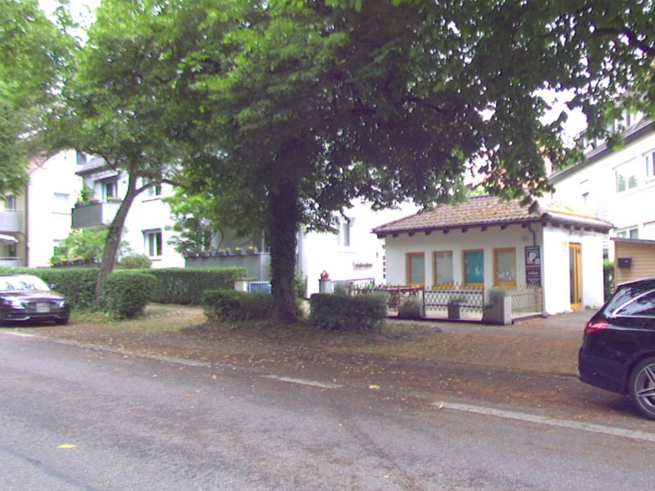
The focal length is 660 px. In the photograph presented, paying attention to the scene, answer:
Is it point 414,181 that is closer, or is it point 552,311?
point 414,181

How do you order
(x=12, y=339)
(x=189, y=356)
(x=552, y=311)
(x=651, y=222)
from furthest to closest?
(x=651, y=222)
(x=552, y=311)
(x=12, y=339)
(x=189, y=356)

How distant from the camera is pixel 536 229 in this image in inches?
727

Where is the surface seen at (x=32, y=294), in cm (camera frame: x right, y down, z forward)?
(-812, 132, 1988)

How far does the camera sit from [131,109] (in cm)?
1246

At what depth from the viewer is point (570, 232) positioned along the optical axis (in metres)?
19.4

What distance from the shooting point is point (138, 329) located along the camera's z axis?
60.3ft

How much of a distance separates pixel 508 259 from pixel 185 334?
9365 mm

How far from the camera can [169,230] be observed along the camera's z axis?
90.9 ft

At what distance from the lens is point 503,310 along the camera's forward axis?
15936 mm

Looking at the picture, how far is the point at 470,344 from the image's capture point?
12.5 meters

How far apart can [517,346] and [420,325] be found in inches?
207

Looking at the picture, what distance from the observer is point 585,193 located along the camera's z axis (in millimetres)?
31806

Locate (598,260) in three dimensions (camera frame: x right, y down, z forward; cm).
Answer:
(898, 47, 2081)

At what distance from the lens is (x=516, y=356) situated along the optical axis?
11.0 metres

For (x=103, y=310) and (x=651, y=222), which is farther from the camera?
(x=651, y=222)

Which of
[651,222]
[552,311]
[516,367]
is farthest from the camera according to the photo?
[651,222]

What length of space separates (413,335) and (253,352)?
130 inches

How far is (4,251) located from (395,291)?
35.7m

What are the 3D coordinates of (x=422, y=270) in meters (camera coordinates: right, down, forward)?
(3.19, 0.81, 21.74)

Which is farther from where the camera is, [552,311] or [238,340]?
[552,311]

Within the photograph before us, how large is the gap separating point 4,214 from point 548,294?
129 feet

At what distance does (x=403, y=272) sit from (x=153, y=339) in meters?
9.19
